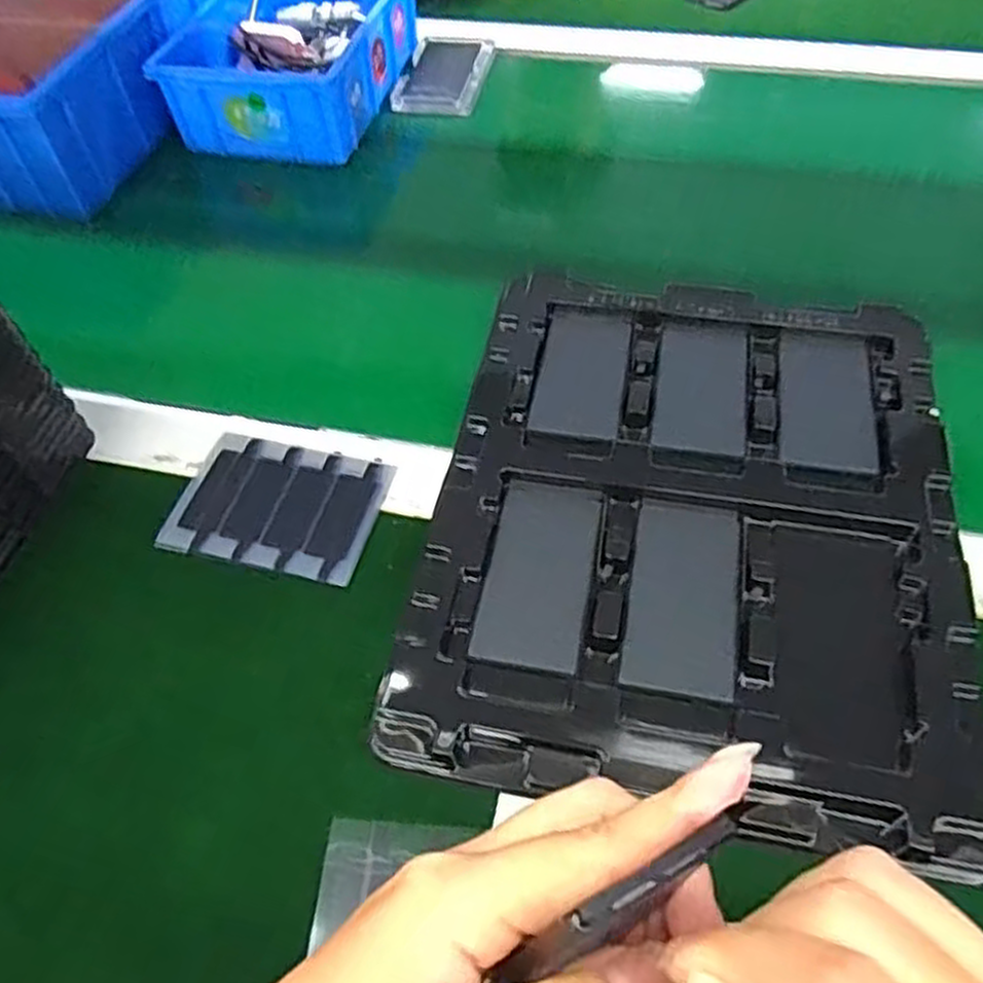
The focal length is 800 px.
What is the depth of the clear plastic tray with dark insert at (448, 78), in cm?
61.5
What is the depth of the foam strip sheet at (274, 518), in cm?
37.5
